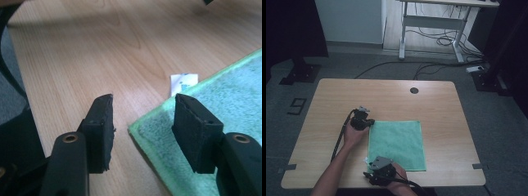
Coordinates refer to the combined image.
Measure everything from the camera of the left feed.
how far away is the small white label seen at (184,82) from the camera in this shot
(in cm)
14.0
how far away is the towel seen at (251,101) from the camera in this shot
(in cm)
13.1
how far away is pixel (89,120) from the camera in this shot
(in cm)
7.3
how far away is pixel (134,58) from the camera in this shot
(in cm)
15.4
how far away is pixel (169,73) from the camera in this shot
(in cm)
14.5
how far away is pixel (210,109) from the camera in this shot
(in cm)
12.7
